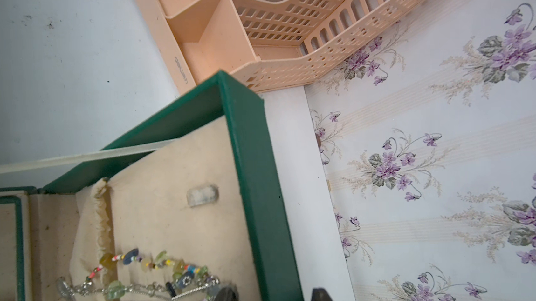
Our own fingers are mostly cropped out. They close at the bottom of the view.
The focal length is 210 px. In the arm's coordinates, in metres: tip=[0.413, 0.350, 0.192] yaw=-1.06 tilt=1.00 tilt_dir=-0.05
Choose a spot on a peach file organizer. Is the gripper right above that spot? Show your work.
Peach file organizer: pixel (278, 44)
Going straight down, the gripper lands at: (270, 299)
Gap right in the picture ~ 0.149 m
Gap up in the picture ~ 0.391 m
Picture right, in the arm's axes = (cos(yaw), sin(yaw)) = (cos(-1.06), sin(-1.06)) = (0.489, -0.872)
Picture up, in the arm's axes = (-sin(yaw), cos(yaw)) = (0.872, 0.489)
Move = gap right * picture right + gap up * picture up = 0.149 * (0.489, -0.872) + 0.391 * (0.872, 0.489) = (0.414, 0.061) m
Goal = tip + move = (0.413, 0.350) + (0.414, 0.061) = (0.827, 0.411) m
Length of the move = sqrt(0.414**2 + 0.061**2) = 0.418 m
Lined up (within 0.02 m)? 0.418 >= 0.02, so no
